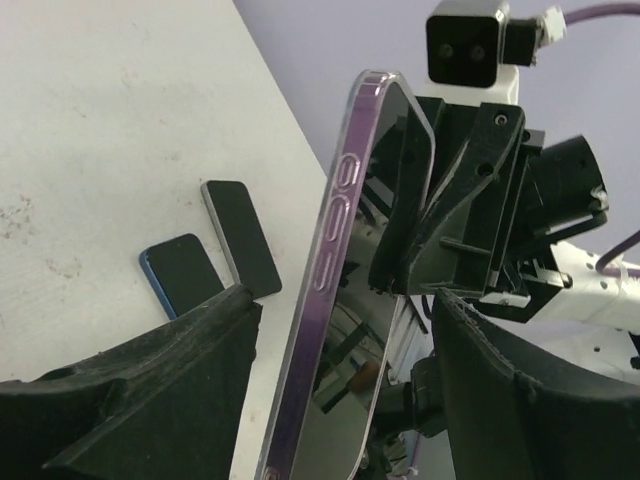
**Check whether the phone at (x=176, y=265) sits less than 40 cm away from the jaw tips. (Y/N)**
Y

